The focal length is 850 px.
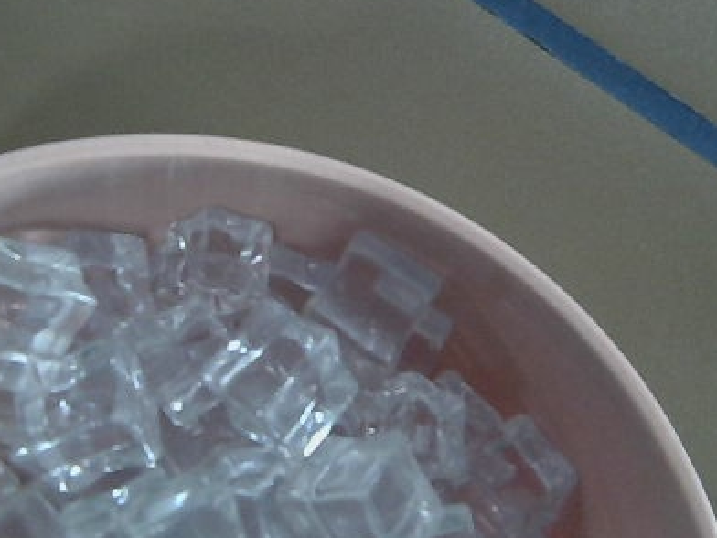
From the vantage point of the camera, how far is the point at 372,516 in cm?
16.7

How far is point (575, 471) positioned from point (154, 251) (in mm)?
106

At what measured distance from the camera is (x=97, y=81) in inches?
9.33

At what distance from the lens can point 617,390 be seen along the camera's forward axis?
0.492ft

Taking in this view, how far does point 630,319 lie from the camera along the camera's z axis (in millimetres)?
247

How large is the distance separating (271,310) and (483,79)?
0.105m

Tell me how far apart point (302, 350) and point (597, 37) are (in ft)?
0.442

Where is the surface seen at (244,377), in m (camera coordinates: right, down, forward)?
(-0.024, 0.022, 0.176)

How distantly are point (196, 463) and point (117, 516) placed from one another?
0.75 inches

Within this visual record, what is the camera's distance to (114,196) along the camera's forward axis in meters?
0.166

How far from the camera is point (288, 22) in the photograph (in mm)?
238

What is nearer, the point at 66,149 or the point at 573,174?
the point at 66,149

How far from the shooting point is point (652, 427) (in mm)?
147

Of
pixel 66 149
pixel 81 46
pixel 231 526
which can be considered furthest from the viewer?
pixel 81 46

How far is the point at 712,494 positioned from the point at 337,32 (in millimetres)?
173

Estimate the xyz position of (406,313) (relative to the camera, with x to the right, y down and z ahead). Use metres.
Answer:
(0.010, 0.009, 0.180)

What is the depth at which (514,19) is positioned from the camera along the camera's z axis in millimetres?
241

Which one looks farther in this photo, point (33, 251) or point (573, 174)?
point (573, 174)

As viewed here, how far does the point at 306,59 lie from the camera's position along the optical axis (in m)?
0.239

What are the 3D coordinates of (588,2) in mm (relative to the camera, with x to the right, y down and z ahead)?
(67, -77, 242)

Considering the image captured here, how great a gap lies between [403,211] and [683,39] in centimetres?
14.2

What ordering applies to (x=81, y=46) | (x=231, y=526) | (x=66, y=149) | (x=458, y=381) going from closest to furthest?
(x=66, y=149) < (x=231, y=526) < (x=458, y=381) < (x=81, y=46)

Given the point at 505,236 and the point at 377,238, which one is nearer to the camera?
the point at 377,238
